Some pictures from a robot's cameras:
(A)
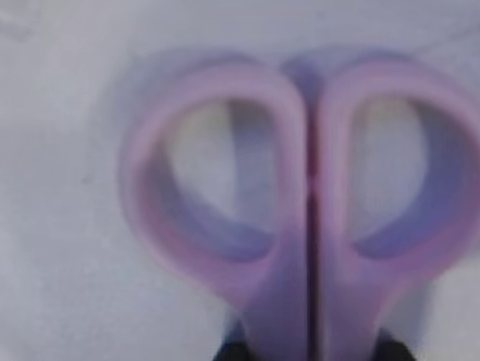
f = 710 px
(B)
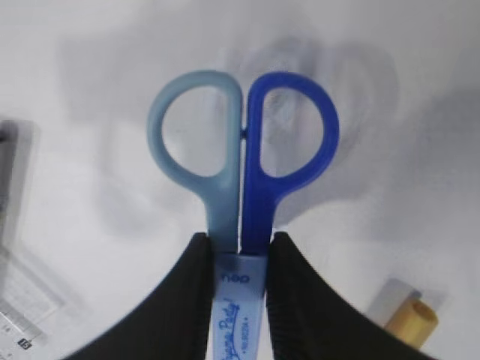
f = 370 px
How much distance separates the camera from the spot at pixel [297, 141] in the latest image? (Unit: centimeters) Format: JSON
{"value_cm": 12.8}
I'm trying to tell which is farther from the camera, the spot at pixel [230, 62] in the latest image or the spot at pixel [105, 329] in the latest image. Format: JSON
{"value": "spot at pixel [105, 329] in the latest image"}
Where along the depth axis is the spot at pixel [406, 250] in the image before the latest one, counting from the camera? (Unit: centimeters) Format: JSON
{"value_cm": 10.6}
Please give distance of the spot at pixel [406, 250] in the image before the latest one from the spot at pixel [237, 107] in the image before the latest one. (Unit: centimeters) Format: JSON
{"value_cm": 3.4}
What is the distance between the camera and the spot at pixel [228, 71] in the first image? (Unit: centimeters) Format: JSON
{"value_cm": 9.6}
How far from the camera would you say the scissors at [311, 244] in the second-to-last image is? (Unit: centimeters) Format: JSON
{"value_cm": 10.7}
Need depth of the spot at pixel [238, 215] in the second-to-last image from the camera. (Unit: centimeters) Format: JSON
{"value_cm": 10.5}
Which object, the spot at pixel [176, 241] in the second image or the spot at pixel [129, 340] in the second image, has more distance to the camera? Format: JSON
{"value": "spot at pixel [176, 241] in the second image"}
